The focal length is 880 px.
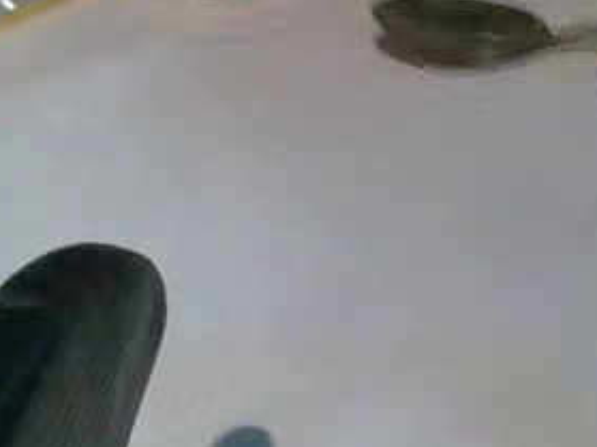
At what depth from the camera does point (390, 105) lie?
272 millimetres

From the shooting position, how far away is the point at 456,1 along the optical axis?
29.9 cm

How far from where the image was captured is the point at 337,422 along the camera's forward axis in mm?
172

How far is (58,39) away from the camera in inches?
16.72

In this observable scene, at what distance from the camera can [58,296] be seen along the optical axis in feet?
0.275

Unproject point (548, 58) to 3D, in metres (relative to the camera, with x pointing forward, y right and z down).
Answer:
(0.266, 0.078, -0.051)

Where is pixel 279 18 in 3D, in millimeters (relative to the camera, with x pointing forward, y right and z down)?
(363, -7, -85)

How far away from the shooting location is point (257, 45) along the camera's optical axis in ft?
1.135

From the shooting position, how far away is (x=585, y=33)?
0.272 m

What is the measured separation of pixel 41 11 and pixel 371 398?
0.361m

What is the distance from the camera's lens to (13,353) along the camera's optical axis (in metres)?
0.075

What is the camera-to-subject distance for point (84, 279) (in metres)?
0.088

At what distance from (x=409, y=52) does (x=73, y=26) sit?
203mm

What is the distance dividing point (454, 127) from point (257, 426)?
0.113m

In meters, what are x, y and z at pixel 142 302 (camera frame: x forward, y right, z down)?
(0.098, -0.017, 0.009)

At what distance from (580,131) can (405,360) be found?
0.090m
